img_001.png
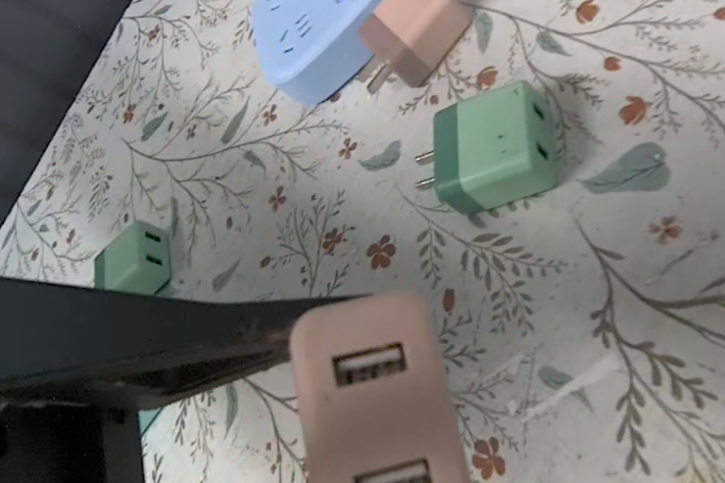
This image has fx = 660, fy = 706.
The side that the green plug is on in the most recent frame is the right.
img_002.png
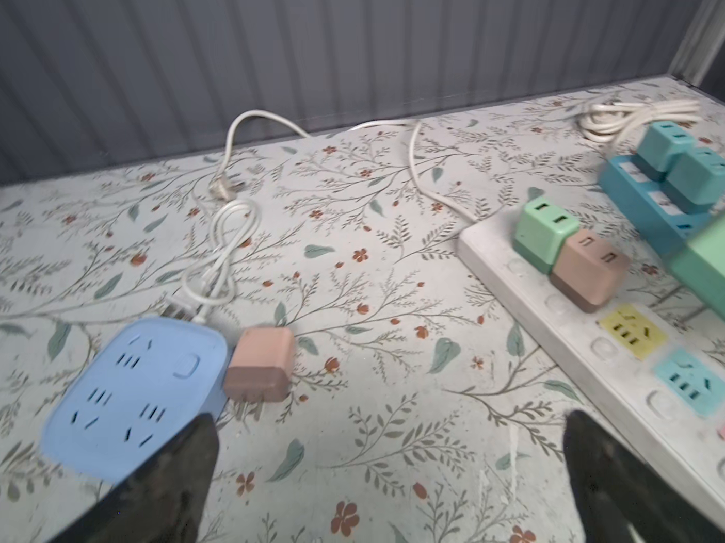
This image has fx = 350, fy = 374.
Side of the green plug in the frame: right.
